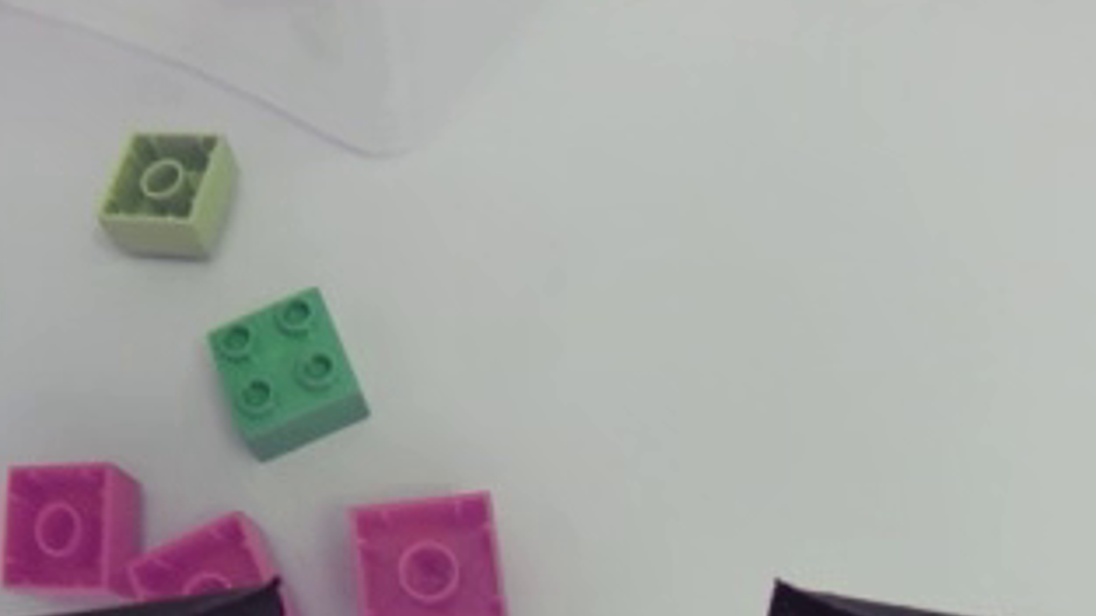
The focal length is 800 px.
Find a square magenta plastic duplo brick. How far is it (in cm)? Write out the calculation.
Position in the image: (432, 582)
Endpoints: (360, 578), (499, 561)
Span in pixels = √((499 - 360)² + (578 - 561)²) = 140 px
Actual span ≈ 3.1 cm
Distance = focal length × actual span / span in pixels = 800 × 3.1 / 140 = 17.7 cm
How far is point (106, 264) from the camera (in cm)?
21.5
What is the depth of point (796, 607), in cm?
9.8
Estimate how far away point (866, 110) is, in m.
0.252
